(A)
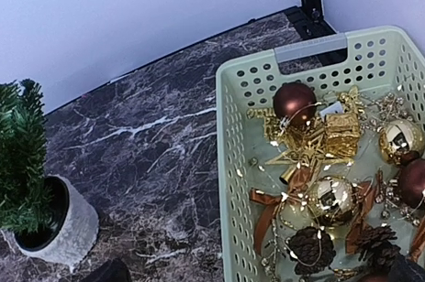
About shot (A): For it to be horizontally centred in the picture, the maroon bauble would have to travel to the left.
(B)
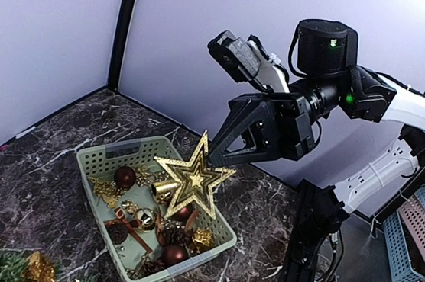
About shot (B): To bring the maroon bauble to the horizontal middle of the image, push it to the right.
